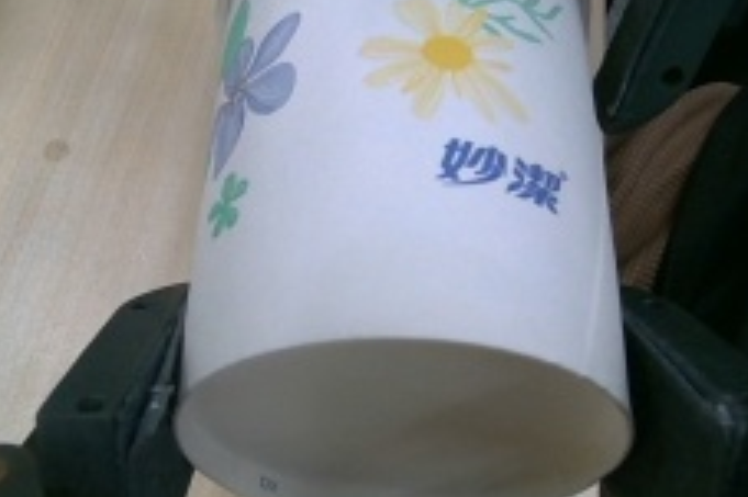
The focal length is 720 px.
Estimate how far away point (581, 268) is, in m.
0.07
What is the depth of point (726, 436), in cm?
6.3
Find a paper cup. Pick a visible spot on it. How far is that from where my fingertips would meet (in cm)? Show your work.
Where the fingertips would meet: pixel (384, 337), depth ≈ 11.4 cm
Paper cup: pixel (406, 396), depth ≈ 6.8 cm
Ahead = object depth - fingertip depth = 6.8 - 11.4 = -4.6 cm
Right of the fingertips ≈ -0.2 cm
Down from the fingertips ≈ 0.3 cm
Total distance = sqrt(ahead^2 + right^2 + down^2) = sqrt((-4.6)^2 + (-0.2)^2 + 0.3^2) = 4.6 cm
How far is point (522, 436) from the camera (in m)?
0.07
